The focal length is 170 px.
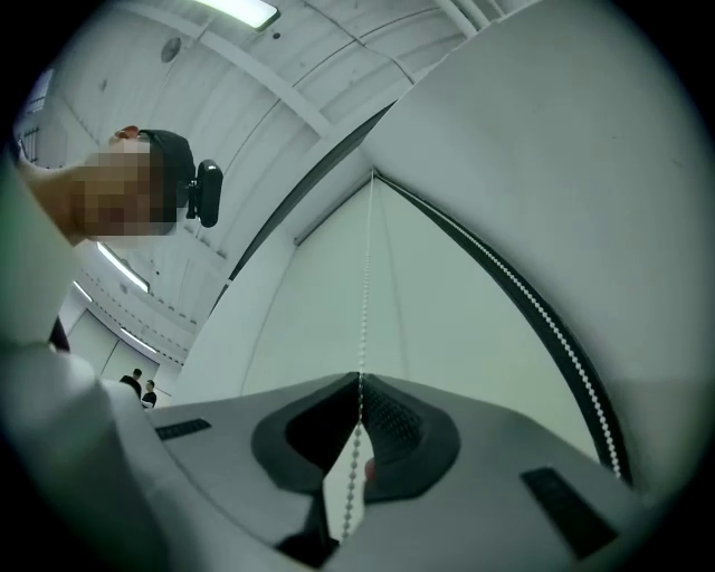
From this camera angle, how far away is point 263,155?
3.452 ft

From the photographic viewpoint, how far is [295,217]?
1.161 metres

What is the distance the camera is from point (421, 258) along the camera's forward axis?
294 millimetres

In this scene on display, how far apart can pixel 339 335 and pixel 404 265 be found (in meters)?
0.187

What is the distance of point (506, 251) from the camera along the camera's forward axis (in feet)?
0.589

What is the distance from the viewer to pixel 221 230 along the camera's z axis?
4.542 ft

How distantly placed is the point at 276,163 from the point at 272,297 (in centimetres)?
109.2

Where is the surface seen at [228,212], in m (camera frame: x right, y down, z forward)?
(-1.236, -0.691, 1.292)

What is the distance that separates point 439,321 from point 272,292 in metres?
0.853

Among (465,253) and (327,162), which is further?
(327,162)

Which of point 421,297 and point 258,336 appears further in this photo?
point 258,336

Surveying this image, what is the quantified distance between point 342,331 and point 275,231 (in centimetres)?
109.4

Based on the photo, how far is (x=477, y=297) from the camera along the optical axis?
18.6cm

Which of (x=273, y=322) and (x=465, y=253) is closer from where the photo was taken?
(x=465, y=253)

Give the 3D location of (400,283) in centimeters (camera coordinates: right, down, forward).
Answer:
(7.4, -0.4, 29.4)

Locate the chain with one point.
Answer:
(361, 381)

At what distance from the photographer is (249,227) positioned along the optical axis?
4.499ft

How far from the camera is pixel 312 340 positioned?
14.71 inches
